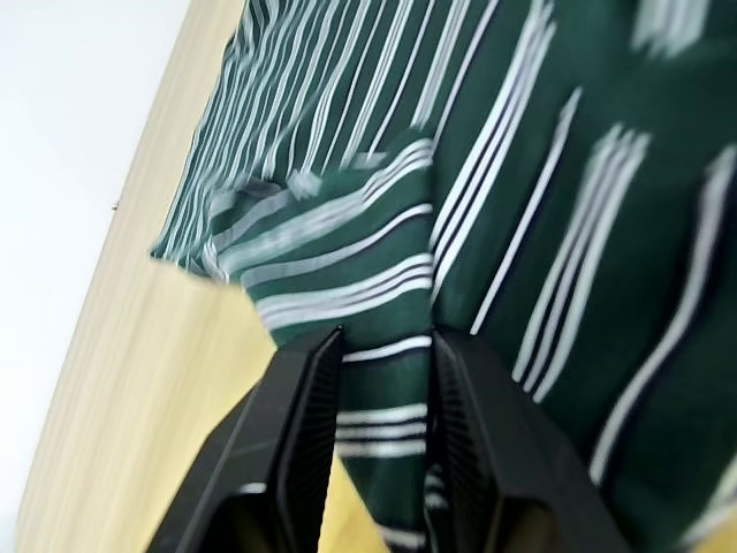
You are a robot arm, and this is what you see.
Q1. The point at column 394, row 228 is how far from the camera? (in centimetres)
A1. 10.7

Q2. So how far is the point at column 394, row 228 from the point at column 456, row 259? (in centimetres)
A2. 2.2

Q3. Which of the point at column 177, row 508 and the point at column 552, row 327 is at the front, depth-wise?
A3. point at column 177, row 508

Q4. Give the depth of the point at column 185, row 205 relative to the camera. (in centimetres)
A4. 31.1

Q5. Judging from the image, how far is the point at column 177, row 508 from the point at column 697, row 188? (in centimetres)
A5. 11.1

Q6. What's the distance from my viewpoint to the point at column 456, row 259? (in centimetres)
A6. 9.7

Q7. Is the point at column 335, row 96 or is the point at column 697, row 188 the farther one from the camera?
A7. point at column 335, row 96

